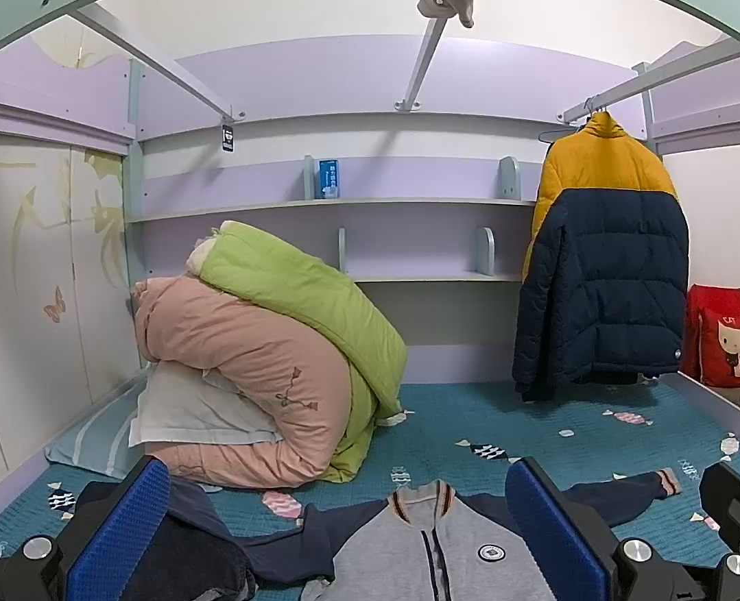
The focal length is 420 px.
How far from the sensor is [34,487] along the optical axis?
2.248 ft

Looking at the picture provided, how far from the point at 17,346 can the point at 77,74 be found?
80.1 centimetres

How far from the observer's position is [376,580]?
580mm

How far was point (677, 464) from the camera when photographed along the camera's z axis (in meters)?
0.81

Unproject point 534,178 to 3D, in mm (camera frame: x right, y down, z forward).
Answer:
(555, -418, 1297)

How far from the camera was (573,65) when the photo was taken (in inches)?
49.75

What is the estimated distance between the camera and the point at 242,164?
1.34 m

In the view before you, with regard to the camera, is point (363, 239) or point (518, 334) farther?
point (363, 239)

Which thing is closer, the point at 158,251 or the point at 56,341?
the point at 56,341

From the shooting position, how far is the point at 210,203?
1349mm

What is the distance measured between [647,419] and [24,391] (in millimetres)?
1762

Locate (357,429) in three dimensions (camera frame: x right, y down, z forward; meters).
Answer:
(-0.027, 0.302, 0.954)

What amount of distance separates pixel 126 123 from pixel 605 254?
1585mm

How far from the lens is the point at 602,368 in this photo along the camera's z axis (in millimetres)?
1129

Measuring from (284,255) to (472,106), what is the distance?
0.83 meters

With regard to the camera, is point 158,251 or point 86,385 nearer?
point 86,385

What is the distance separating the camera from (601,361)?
111.9 cm

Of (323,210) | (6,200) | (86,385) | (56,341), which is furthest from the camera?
(323,210)

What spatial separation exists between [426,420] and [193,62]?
4.774 ft

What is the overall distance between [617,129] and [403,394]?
112.1 cm

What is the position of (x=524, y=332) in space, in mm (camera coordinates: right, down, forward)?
(438, 83, 1125)

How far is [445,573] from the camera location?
59.0cm

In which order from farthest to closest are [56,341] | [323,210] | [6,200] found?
[323,210]
[56,341]
[6,200]
